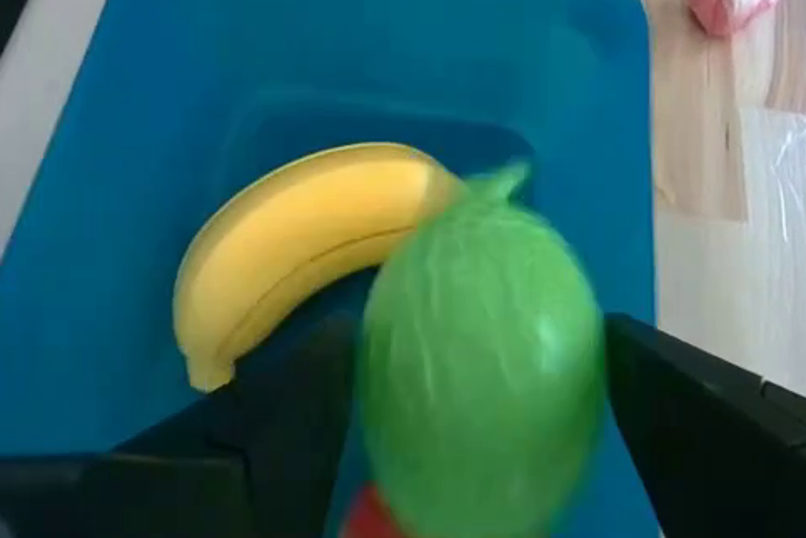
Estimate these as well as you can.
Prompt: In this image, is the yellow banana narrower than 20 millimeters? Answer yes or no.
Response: No

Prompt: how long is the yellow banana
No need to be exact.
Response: About 79 millimeters

